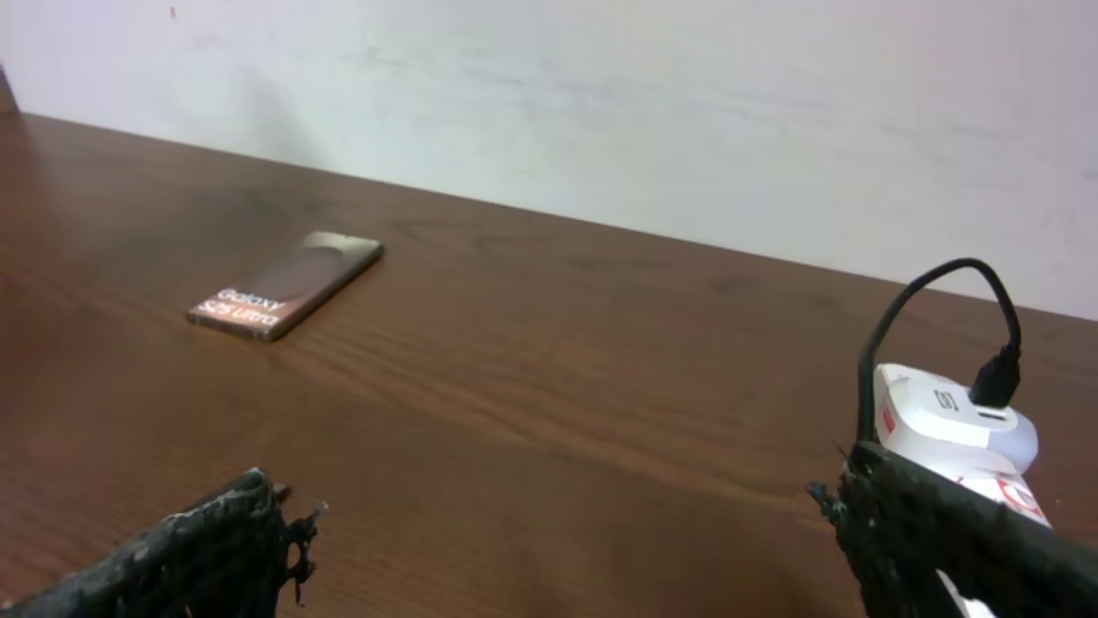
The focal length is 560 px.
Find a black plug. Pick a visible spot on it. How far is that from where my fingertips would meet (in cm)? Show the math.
Where the fingertips would meet: pixel (542, 510), depth: about 9.5 cm
Black plug: pixel (997, 380), depth: about 29.3 cm
Ahead = object depth - fingertip depth = 29.3 - 9.5 = 19.8 cm
Right of the fingertips: about 24.2 cm
Down from the fingertips: about 0.5 cm
Distance = sqrt(ahead^2 + right^2 + down^2) = sqrt(19.8^2 + 24.2^2 + 0.5^2) = 31.3 cm
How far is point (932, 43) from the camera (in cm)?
45.5
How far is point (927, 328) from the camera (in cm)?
48.2
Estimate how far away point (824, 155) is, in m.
0.520
